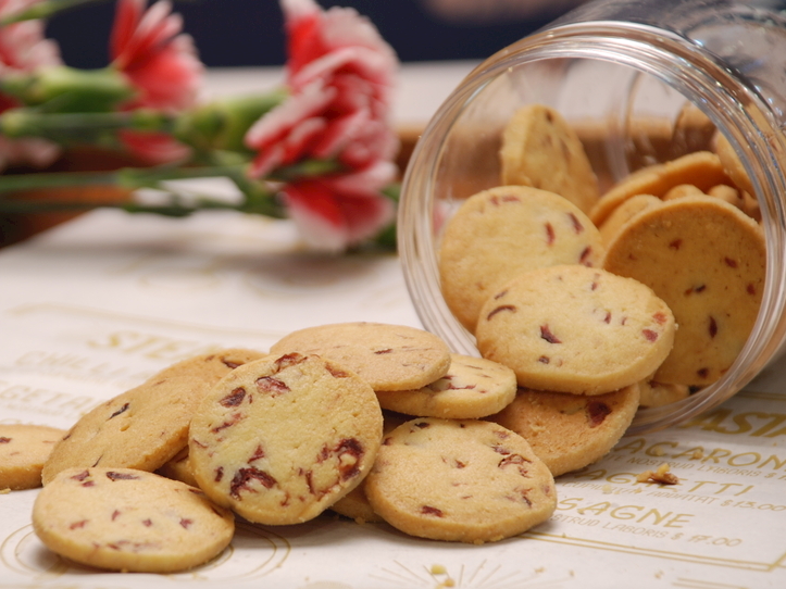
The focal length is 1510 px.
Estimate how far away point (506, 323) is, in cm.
34.7
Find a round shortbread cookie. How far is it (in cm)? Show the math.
Pixel: (131, 521)
Endpoints: (33, 508), (233, 534)
Span in the image = √((233 − 33)² + (534 − 508)²) = 202 px
True span ≈ 4.0 cm
Distance from the camera = focal length × true span ÷ span in the image = 1510 × 4.0 ÷ 202 = 29.9 cm
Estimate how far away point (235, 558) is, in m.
0.30
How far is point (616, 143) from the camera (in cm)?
43.0
